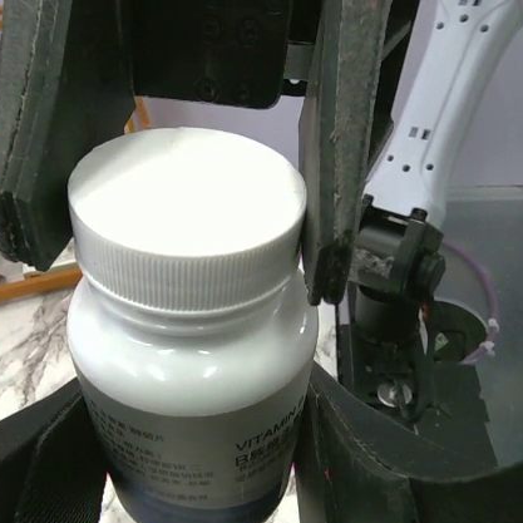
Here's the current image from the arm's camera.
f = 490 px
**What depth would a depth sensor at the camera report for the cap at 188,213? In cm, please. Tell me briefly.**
Roughly 7 cm.

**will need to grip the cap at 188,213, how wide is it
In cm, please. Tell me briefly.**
Just about 3 cm.

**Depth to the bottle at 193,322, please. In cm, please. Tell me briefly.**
Its depth is about 8 cm.

